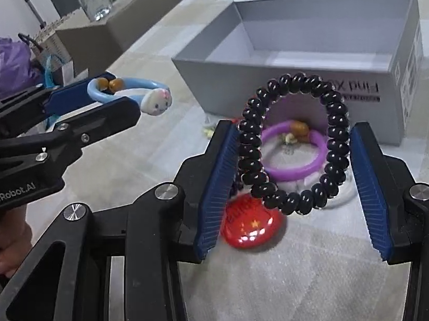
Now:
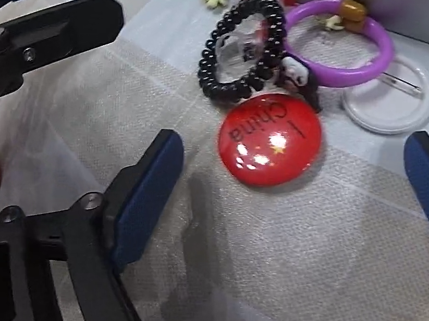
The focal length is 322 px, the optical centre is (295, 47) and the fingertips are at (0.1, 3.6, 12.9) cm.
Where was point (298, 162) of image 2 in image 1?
[269, 232]
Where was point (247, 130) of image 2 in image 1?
[236, 216]
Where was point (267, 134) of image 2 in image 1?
[249, 217]
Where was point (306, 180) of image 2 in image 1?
[275, 243]
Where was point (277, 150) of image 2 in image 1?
[255, 226]
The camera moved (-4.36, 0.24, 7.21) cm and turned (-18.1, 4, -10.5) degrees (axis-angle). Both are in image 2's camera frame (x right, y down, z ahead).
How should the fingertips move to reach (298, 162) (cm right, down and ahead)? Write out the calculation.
In image 1: (269, 232)
Lens distortion: too large to triangulate
Depth by eye ≈ 11.5 cm
Right of the camera ≈ 0.1 cm
Down from the camera ≈ 4.3 cm
Offset = (right, down, depth) − fingertips = (0.1, 4.3, 11.5) − (0.1, 3.6, 12.9) = (0.0, 0.7, -1.4) cm
Is that point where the fingertips would close? yes
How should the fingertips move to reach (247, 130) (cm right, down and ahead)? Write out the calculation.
In image 1: (236, 216)
Lens distortion: too large to triangulate
Depth by eye ≈ 12.5 cm
Right of the camera ≈ -2.0 cm
Down from the camera ≈ 3.4 cm
Offset = (right, down, depth) − fingertips = (-2.0, 3.4, 12.5) − (0.1, 3.6, 12.9) = (-2.1, -0.2, -0.4) cm
Is that point where the fingertips would close? maybe
